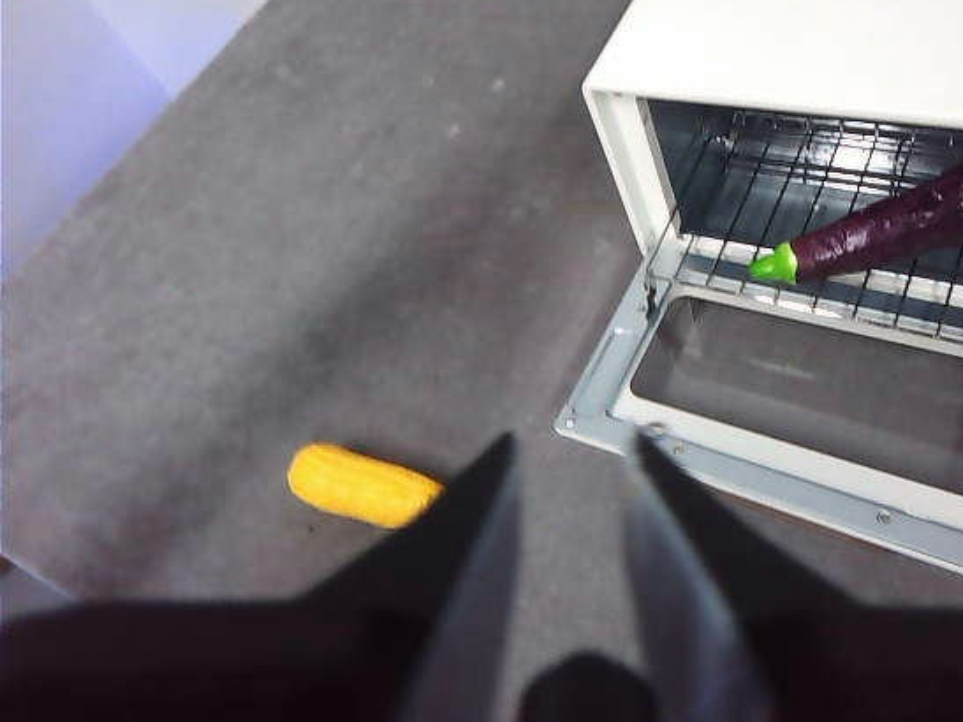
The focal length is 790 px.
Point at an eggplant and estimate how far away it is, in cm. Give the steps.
Position in the image: (907, 221)
Opposite edges: (887, 197), (915, 258)
Apparent span = √((915 − 887)² + (258 − 197)²) = 67 px
True span ≈ 3.9 cm
Distance from the camera = focal length × true span ÷ apparent span = 790 × 3.9 ÷ 67 = 46.0 cm
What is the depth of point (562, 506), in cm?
53.4
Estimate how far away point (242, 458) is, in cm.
62.8
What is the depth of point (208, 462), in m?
0.64
